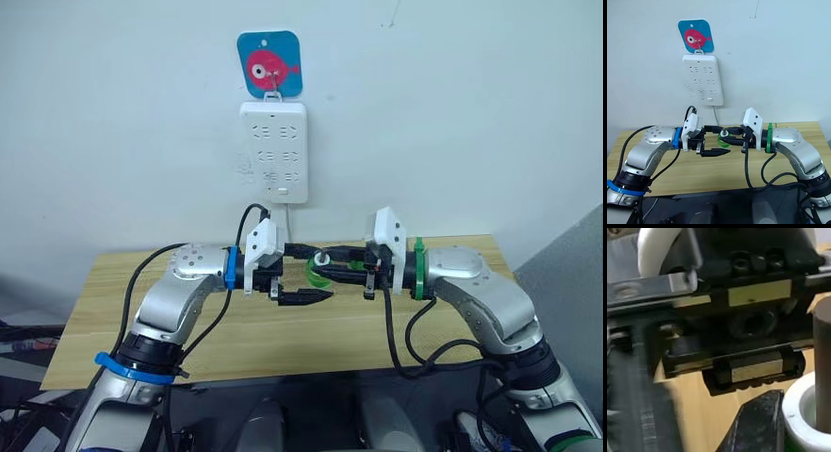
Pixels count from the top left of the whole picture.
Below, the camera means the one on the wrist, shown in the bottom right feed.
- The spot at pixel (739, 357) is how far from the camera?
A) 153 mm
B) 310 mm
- A
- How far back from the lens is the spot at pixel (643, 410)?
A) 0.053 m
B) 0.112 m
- B
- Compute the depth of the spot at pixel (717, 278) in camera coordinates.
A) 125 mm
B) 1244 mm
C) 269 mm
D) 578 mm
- A
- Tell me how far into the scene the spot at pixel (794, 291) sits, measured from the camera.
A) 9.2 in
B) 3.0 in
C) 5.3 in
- C
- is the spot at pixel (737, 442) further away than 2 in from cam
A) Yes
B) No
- A
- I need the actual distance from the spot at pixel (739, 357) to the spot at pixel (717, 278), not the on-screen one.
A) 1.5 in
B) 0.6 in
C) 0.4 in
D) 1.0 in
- A
